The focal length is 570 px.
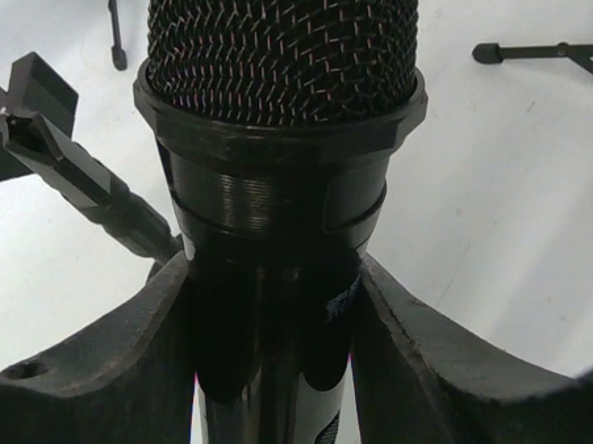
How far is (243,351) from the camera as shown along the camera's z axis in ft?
0.39

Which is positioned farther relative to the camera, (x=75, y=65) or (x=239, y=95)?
(x=75, y=65)

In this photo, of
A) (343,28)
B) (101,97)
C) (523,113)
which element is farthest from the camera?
(101,97)

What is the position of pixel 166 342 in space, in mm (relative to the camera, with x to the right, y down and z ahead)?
(-21, 19, 92)

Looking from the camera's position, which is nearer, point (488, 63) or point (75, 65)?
point (488, 63)

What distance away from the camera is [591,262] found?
35.1 centimetres

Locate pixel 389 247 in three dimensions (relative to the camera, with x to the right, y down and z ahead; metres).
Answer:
(0.062, 0.017, 0.385)

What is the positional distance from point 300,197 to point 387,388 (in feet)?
0.11

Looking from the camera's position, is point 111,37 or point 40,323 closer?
point 40,323

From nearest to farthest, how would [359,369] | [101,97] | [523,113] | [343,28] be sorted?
1. [343,28]
2. [359,369]
3. [523,113]
4. [101,97]

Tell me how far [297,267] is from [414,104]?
36 millimetres

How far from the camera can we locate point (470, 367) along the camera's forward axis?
0.247 ft

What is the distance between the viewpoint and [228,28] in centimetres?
8.3

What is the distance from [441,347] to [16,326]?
1.395 ft

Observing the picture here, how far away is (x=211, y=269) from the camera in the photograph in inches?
4.31

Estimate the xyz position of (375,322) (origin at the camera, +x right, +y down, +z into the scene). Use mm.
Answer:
(13, 17, 99)

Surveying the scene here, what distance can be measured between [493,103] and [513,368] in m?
0.37

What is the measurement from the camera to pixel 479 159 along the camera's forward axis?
0.40 metres

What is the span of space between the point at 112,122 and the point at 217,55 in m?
0.44

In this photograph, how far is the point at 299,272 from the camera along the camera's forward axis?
0.348 ft

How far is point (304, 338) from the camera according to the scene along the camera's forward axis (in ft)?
0.38

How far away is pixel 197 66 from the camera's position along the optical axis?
0.09 meters
